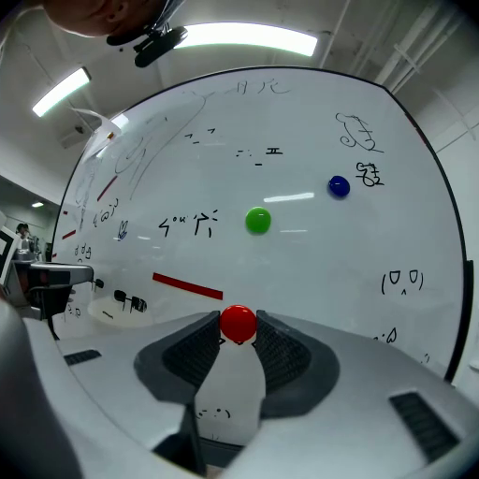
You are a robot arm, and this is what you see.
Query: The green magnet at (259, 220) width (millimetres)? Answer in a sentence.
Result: The true width of the green magnet at (259, 220) is 29 millimetres.
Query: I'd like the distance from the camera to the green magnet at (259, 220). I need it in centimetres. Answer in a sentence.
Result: The distance between the lens and the green magnet at (259, 220) is 15.9 centimetres.
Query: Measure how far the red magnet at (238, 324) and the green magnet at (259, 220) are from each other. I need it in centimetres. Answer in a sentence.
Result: The estimated distance from the green magnet at (259, 220) to the red magnet at (238, 324) is 10.8 centimetres.
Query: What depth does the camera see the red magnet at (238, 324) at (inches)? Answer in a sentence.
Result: The estimated depth of the red magnet at (238, 324) from the camera is 4.1 inches.
